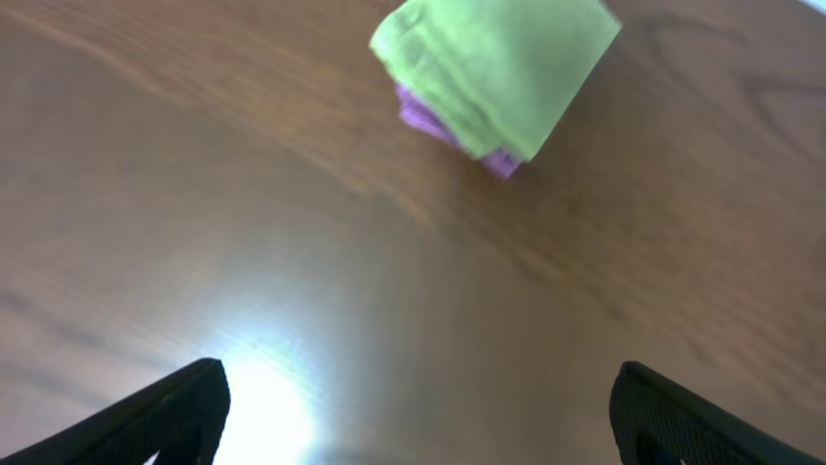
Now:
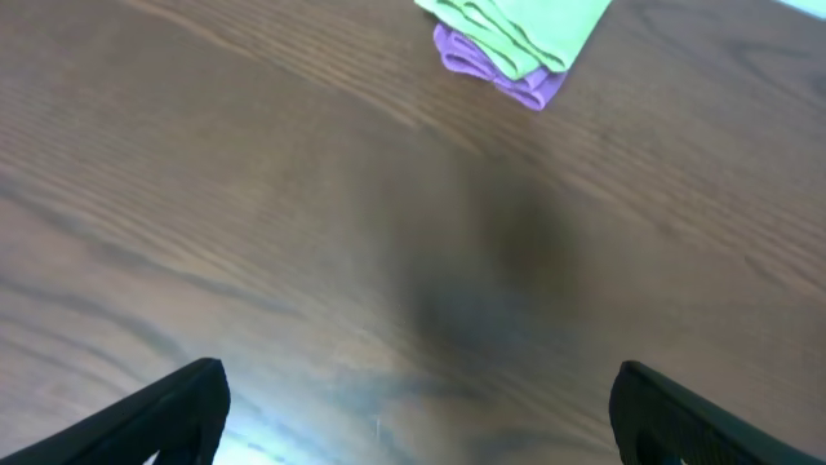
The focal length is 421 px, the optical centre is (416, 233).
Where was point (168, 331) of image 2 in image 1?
hidden
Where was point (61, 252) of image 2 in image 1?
[18, 335]
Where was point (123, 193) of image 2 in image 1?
[69, 273]
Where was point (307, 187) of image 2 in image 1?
[253, 268]
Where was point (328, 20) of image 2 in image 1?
[274, 53]
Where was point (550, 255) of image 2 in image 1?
[492, 339]
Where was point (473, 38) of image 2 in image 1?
[431, 108]
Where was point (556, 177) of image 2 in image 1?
[512, 255]
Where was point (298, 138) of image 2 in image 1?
[242, 211]
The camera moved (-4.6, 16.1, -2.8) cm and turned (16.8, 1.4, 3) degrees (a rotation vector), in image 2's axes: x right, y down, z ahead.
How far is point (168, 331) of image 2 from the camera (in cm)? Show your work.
In image 1: hidden, so can't triangulate
Estimated depth ≈ 28.1 cm
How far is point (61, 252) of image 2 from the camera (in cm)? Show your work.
In image 1: (18, 335)
Lens distortion: small
With the camera's turn undone = (18, 335) rotated by (-16.8, -1.4, -3) degrees = (-49, 511)
Disparity in y = 511 - 252 = 259 px
Pixels from centre = 511 - 233 = 278 px
Depth = (focal length · move down - pixels from centre · move ahead) / disparity = (421 · 16.1 - 278 · (-2.8)) / 259 = (6778.1 - (-778.4)) / 259 = 7556.5 / 259 = 29.2 cm
